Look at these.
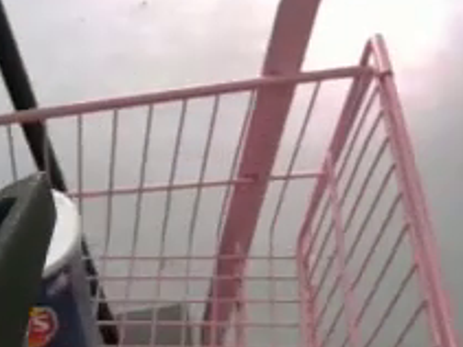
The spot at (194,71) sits 1.92 metres from the camera.
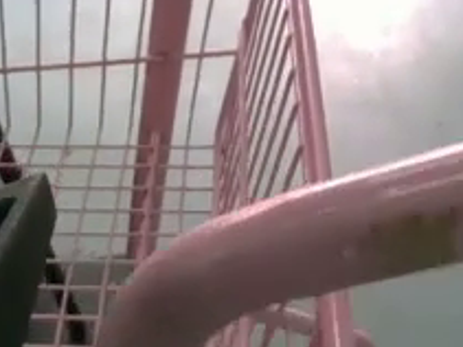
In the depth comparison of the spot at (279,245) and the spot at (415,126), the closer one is the spot at (279,245).
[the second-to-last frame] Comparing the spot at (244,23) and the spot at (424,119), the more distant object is the spot at (244,23).
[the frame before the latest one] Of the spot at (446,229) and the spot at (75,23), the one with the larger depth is the spot at (75,23).
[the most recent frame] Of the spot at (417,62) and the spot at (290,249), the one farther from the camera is the spot at (417,62).
